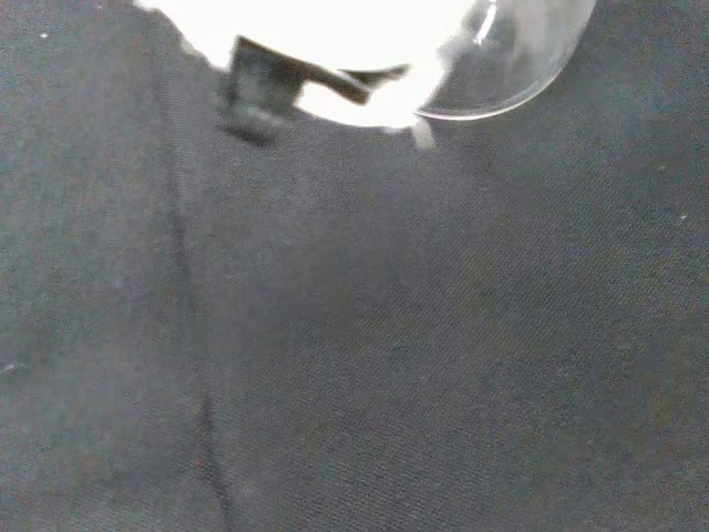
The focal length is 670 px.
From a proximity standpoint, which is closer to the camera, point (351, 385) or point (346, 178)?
point (351, 385)

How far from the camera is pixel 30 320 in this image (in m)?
0.167

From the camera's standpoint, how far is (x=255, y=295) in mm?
165

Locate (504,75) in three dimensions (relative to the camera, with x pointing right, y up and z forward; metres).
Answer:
(0.039, 0.050, 0.179)

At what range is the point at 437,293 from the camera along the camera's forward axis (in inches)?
6.38

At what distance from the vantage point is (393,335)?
6.25 inches

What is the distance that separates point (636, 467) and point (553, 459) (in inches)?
0.67

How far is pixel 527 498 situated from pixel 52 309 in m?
0.120

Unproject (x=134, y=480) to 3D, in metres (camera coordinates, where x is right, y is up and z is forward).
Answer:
(-0.049, -0.047, 0.150)

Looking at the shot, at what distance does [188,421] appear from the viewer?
0.154m

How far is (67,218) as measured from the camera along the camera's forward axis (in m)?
0.178

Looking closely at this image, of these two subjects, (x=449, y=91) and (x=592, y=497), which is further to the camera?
(x=449, y=91)

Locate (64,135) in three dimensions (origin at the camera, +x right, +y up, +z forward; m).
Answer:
(-0.081, 0.036, 0.189)

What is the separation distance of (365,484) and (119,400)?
2.36 inches

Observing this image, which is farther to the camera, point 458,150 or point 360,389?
point 458,150

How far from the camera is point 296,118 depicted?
0.605 feet

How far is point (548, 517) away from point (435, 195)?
79 millimetres

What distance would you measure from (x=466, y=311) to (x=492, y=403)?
2.2cm

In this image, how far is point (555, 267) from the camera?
6.39 inches

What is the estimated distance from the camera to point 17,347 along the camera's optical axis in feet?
0.540

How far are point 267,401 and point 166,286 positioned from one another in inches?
1.56
